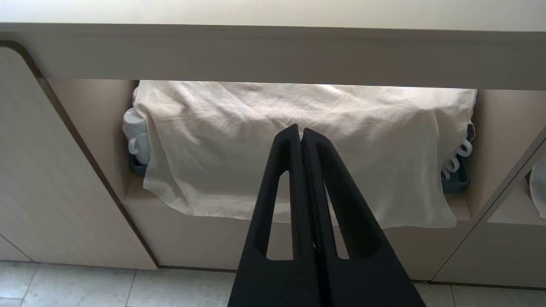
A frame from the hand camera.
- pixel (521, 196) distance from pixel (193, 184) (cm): 75.7
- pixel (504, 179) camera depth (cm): 76.8
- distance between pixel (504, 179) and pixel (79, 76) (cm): 77.3
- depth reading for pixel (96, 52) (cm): 56.5
